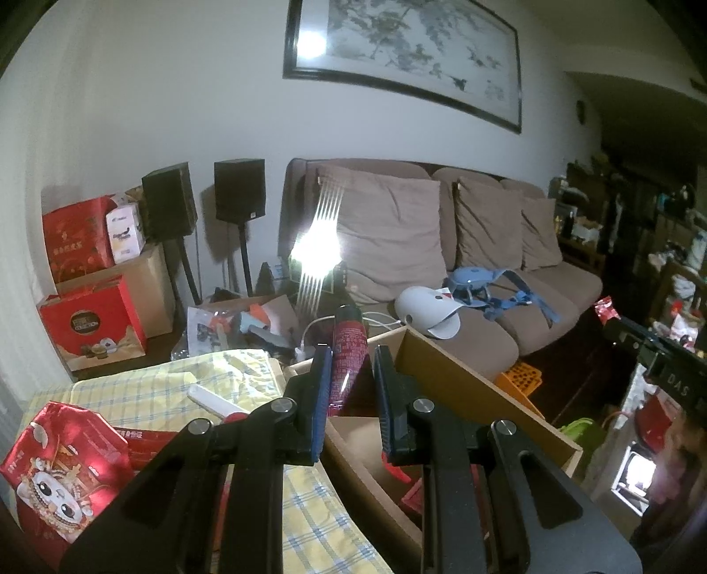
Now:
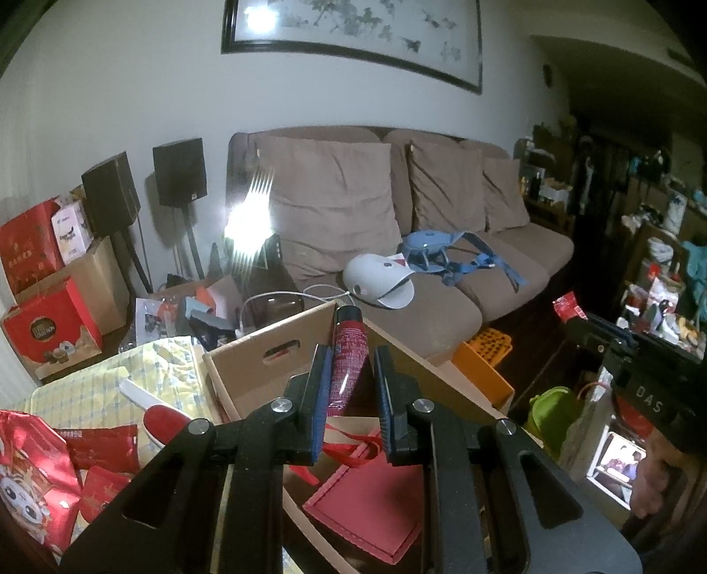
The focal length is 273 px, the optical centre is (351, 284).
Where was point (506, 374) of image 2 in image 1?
[537, 404]
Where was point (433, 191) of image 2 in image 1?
[477, 229]
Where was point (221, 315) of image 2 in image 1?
[275, 332]
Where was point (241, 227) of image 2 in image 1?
[310, 251]
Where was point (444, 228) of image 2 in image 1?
[485, 265]
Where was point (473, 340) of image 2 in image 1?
[508, 372]
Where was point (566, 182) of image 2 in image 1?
[597, 220]
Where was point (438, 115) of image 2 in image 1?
[481, 154]
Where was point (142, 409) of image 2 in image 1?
[218, 416]
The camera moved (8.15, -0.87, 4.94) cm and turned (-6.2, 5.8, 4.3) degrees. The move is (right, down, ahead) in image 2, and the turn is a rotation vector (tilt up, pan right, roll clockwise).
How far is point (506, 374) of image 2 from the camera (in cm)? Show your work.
Same point in image 1: (537, 404)
Lens distortion: too large to triangulate
Estimated depth ≈ 101.8 cm
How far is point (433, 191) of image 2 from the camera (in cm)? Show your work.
Same point in image 1: (477, 229)
Lens distortion: too large to triangulate
Estimated depth ≈ 117.8 cm
